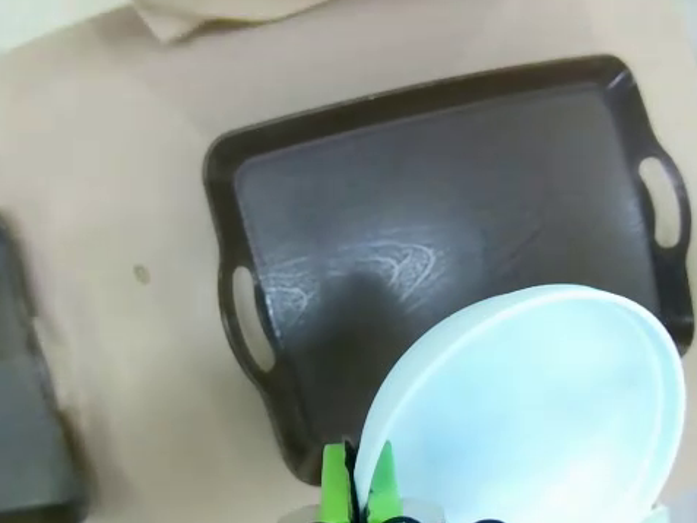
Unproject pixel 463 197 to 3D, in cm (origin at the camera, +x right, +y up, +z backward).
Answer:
(9.4, 5.2, -42.1)

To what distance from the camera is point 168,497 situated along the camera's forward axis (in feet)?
1.318

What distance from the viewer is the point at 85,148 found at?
1.251 ft

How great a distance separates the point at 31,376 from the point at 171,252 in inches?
6.29

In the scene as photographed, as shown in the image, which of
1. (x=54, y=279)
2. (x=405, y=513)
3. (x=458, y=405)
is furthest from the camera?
(x=54, y=279)

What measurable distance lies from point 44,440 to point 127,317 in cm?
13.3

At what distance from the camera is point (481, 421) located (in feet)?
0.505

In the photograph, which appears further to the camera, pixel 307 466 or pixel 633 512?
pixel 307 466

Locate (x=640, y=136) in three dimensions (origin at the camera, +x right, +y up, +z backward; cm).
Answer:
(27.9, 12.1, -44.5)

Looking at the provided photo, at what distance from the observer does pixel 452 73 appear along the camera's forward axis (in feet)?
1.447

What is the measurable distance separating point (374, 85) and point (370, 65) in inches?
0.76

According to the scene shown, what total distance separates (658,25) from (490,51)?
0.214 m

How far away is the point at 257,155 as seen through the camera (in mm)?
401

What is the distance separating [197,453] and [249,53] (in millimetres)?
334

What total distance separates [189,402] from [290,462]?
0.095 m

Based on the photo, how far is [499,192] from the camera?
1.393ft

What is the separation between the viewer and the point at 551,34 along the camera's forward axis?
465mm

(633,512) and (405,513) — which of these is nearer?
(405,513)

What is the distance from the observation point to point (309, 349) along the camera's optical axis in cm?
40.4

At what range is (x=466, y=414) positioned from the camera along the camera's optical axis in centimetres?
15.2

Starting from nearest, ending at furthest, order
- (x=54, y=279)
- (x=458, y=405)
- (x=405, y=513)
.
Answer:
(x=405, y=513) → (x=458, y=405) → (x=54, y=279)

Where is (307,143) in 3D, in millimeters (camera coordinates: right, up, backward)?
(-31, 92, -405)

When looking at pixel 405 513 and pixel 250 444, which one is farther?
pixel 250 444
